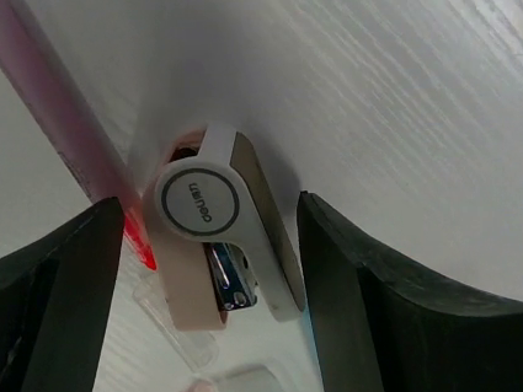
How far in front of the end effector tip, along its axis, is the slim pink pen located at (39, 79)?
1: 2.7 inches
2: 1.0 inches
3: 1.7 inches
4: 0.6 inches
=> 2: 1.0 inches
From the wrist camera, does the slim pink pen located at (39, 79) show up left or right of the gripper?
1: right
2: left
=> 2: left
